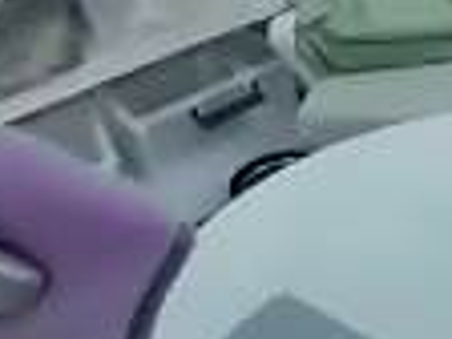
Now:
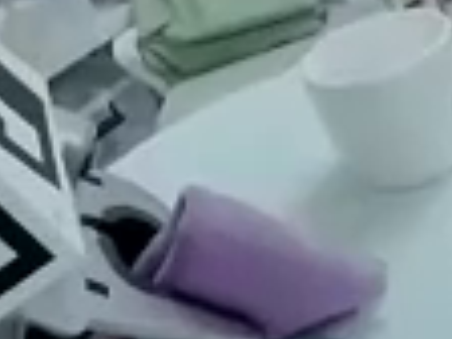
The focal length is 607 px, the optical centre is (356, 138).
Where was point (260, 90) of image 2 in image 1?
[450, 123]
